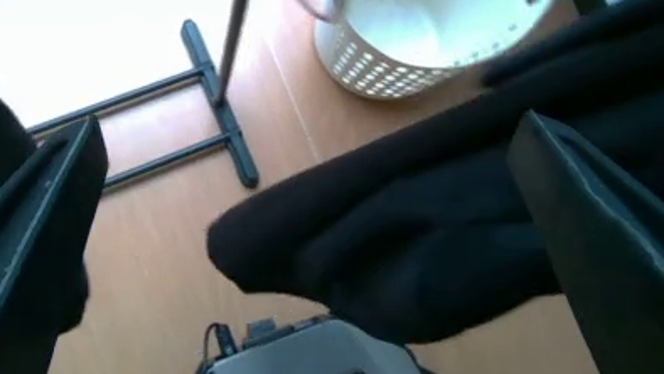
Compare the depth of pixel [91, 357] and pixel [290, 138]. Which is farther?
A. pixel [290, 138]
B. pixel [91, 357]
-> A. pixel [290, 138]
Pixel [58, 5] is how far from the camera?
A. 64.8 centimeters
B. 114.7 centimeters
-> B. 114.7 centimeters
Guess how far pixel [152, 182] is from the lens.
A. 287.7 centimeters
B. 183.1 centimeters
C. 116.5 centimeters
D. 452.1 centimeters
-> C. 116.5 centimeters
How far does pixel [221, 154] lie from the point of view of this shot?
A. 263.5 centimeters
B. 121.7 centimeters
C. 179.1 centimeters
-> B. 121.7 centimeters
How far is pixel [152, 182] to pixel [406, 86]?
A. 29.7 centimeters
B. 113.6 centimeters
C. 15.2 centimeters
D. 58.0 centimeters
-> D. 58.0 centimeters
